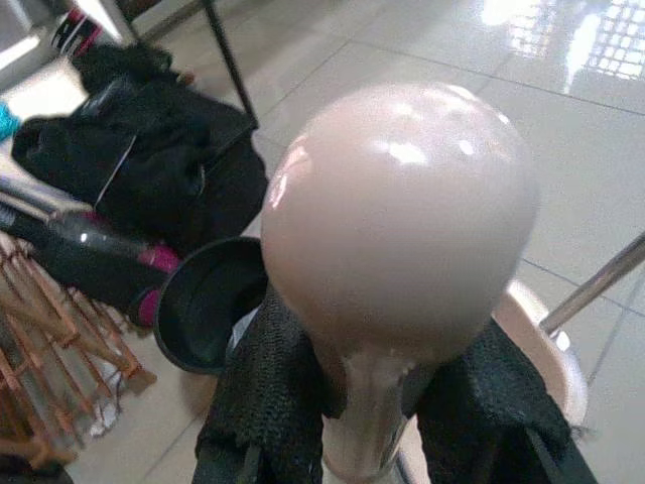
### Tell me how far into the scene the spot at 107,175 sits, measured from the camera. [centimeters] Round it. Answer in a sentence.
That's 75 cm.

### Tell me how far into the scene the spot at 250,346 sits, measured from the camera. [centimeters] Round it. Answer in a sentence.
That's 6 cm.

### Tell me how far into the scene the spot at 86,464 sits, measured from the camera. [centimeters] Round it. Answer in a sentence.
That's 77 cm.

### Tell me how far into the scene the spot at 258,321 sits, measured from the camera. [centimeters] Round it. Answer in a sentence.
That's 7 cm.

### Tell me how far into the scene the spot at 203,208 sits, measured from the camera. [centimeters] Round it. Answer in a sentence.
That's 86 cm.

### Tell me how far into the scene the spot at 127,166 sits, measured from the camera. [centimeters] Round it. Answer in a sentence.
That's 76 cm.

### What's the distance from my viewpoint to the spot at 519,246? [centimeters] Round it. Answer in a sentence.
That's 6 cm.

